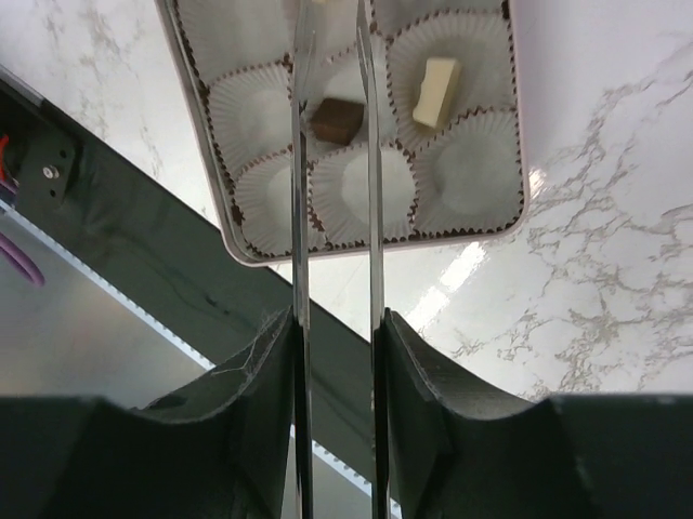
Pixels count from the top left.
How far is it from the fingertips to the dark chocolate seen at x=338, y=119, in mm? 147 millimeters
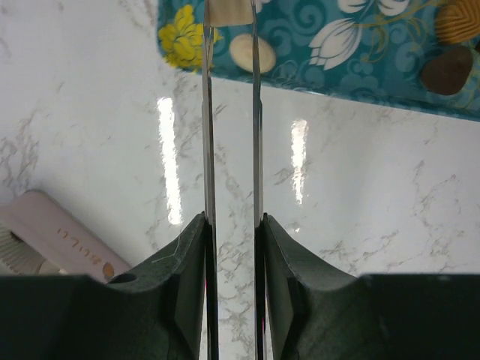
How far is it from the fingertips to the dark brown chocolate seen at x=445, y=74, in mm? 192 millimeters
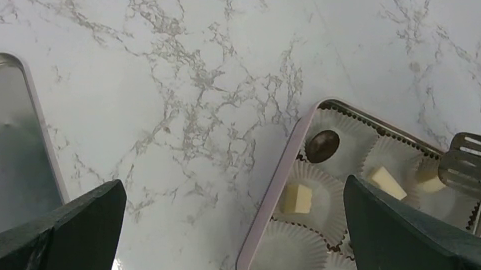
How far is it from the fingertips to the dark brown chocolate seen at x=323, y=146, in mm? 241 millimeters
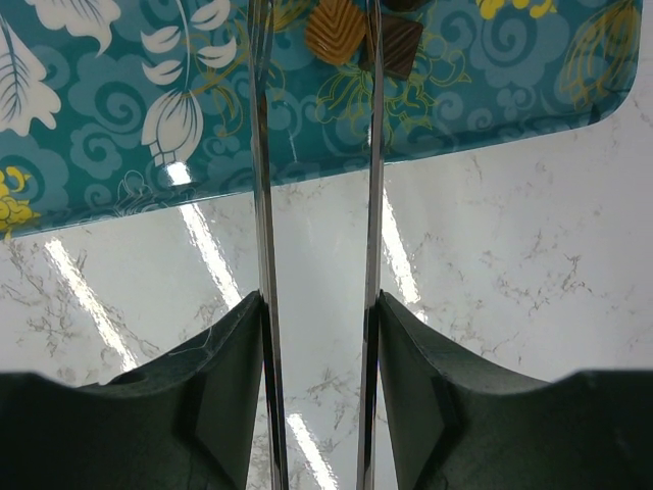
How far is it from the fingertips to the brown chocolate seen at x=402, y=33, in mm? 132 millimeters
